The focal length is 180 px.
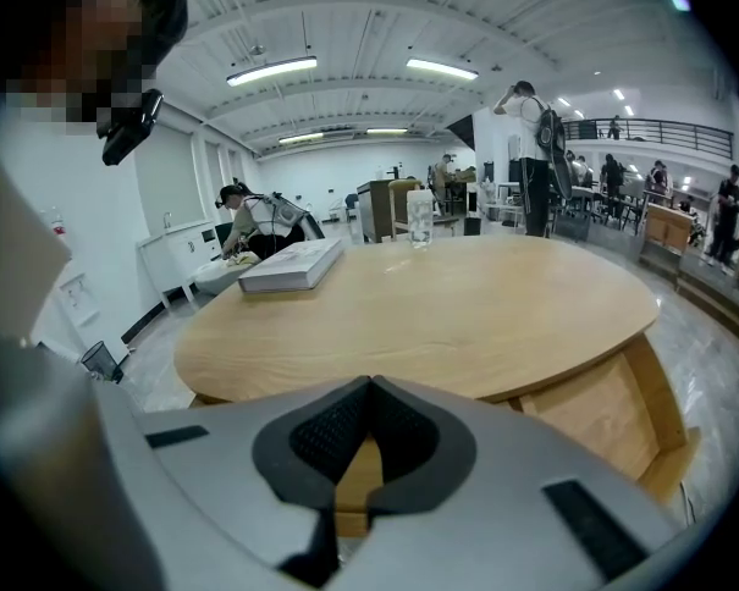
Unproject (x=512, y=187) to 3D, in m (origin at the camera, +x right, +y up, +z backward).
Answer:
(2.773, 2.070, -2.679)

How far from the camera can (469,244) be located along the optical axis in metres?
0.457

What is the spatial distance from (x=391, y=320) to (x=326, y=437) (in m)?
0.163

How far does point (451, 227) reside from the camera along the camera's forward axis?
3.830 feet

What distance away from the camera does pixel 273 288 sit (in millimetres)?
338

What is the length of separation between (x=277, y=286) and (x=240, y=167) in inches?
214.63

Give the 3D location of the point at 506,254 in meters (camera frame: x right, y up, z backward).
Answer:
(0.323, 0.094, -0.367)

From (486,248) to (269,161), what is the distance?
6323 millimetres

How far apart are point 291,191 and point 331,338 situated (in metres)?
5.985

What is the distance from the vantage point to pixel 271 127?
10.496ft

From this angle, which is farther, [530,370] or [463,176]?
[463,176]

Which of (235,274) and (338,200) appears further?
(338,200)

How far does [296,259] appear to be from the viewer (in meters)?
0.384

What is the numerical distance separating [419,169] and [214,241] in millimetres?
5511

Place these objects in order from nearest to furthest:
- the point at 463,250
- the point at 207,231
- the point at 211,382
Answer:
the point at 211,382, the point at 463,250, the point at 207,231

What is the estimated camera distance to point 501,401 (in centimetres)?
12.5

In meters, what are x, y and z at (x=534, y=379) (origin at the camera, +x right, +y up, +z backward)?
(0.142, -0.075, -0.120)

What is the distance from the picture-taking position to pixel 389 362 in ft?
0.562

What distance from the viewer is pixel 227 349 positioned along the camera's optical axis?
8.11 inches

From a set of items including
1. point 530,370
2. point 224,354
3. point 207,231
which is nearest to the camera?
point 530,370

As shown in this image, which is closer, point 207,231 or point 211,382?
point 211,382

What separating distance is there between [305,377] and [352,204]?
17.723ft

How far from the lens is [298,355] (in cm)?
19.1
